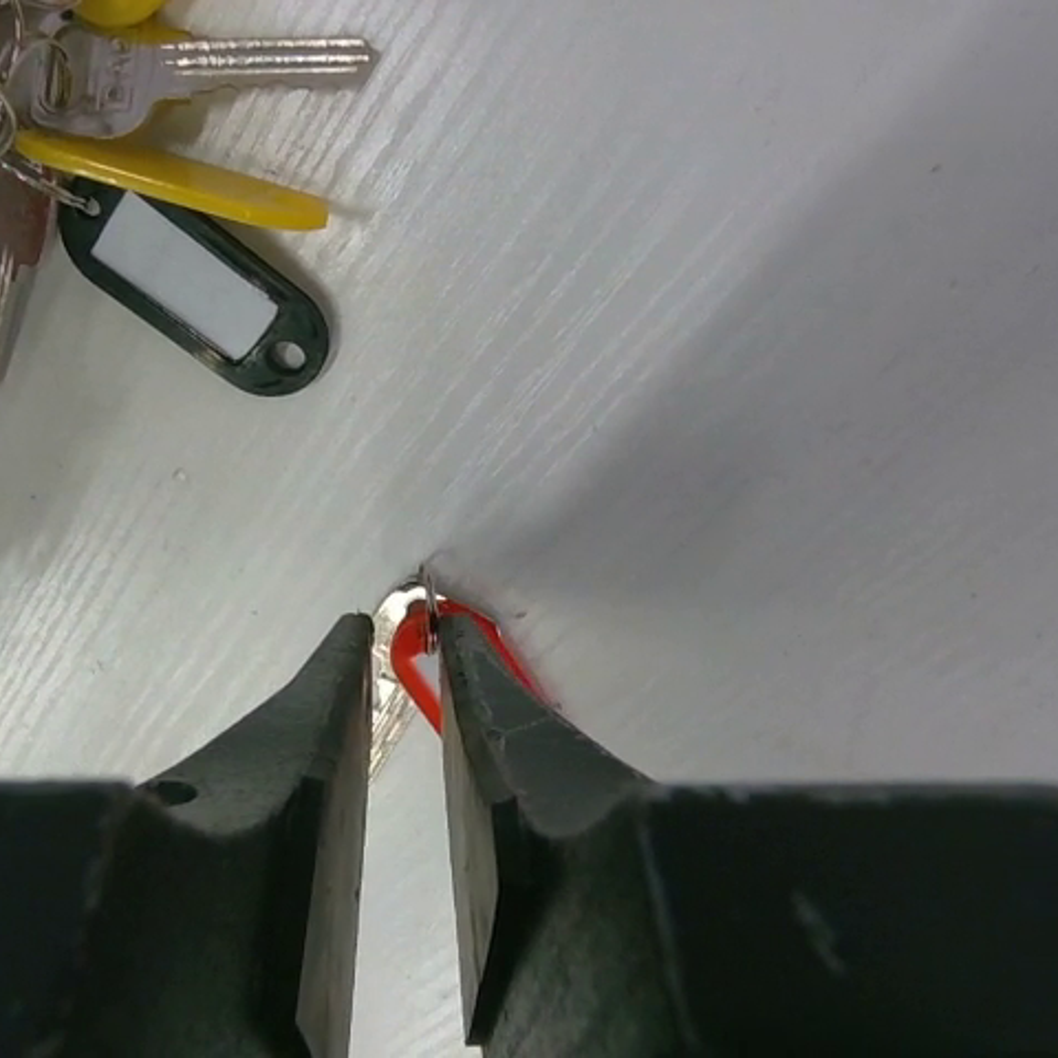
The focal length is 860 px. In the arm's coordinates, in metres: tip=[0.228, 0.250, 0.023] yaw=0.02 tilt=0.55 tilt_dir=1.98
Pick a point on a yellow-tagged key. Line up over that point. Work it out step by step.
Yellow-tagged key: pixel (208, 188)
Going straight down, the gripper lands at: (423, 595)
Offset right in the picture ≈ -0.030 m
Offset up in the picture ≈ 0.072 m
Picture right, in the arm's axes = (cos(yaw), sin(yaw)) = (cos(0.02), sin(0.02)) = (1.000, 0.020)
Picture up, in the arm's axes = (-sin(yaw), cos(yaw)) = (-0.020, 1.000)
Move = offset right · picture right + offset up · picture up = -0.030 · (1.000, 0.020) + 0.072 · (-0.020, 1.000) = (-0.031, 0.071) m
Goal = tip + move = (0.228, 0.250) + (-0.031, 0.071) = (0.197, 0.321) m
Distance to move = √((-0.031)² + 0.071²) = 0.077 m
Lined up already (within 0.02 m)? 0.077 ≥ 0.02, so no
